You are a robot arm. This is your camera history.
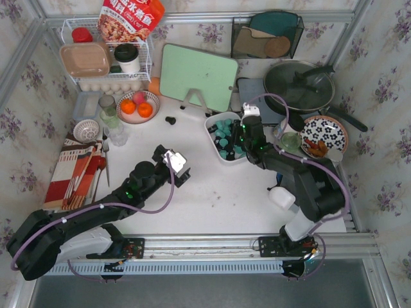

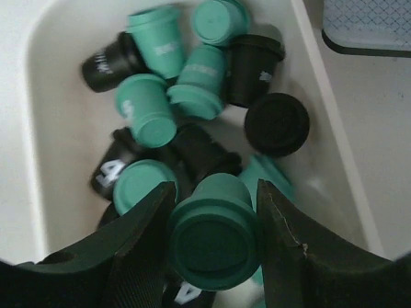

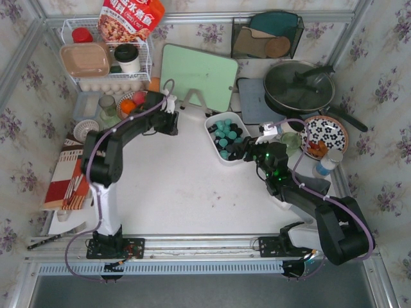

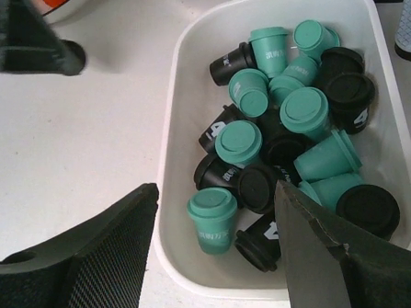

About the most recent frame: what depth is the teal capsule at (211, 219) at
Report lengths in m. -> 0.243
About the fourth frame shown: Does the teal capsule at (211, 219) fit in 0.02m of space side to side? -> nope
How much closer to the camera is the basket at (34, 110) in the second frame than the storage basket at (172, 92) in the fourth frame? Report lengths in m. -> 0.084
